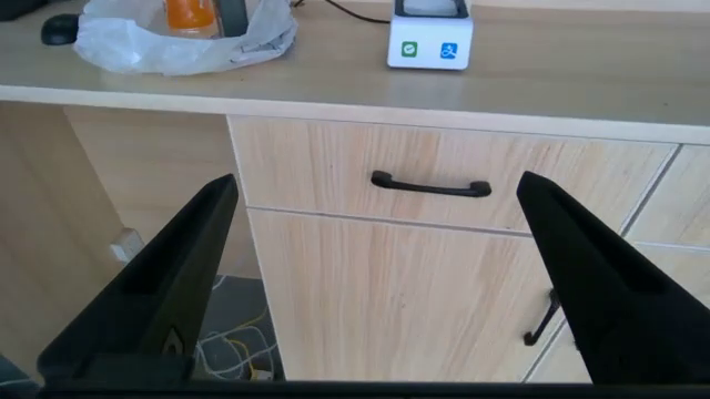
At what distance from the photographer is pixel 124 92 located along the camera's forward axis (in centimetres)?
33.3

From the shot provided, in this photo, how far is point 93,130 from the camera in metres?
0.914

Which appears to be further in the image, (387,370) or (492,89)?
(387,370)

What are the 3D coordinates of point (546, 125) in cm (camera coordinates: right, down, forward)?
(16.1, -6.5, 30.5)

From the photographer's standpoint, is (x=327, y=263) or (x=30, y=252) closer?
(x=327, y=263)

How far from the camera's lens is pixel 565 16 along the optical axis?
560mm

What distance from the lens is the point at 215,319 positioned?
45.20 inches

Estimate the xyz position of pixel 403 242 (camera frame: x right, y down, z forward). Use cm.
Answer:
(5.5, 4.6, 41.8)

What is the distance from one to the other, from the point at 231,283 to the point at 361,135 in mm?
1052

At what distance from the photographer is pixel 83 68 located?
1.255 ft

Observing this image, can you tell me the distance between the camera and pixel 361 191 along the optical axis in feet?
1.223

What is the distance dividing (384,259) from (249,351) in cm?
81.0

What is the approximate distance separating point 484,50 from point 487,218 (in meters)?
0.212

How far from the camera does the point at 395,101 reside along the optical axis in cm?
32.9

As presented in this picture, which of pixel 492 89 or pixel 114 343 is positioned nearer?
pixel 114 343

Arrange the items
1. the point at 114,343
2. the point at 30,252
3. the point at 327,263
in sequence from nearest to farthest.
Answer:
1. the point at 114,343
2. the point at 327,263
3. the point at 30,252

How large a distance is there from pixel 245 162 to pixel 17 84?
227mm

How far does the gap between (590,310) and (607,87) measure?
14.41 inches

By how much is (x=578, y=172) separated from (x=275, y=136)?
11.15 inches

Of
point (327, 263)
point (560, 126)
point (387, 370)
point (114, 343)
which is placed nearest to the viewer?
point (114, 343)

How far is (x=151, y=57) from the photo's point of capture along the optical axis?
320mm

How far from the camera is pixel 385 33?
484mm

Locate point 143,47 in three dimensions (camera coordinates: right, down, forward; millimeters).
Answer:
(-182, -134, 310)
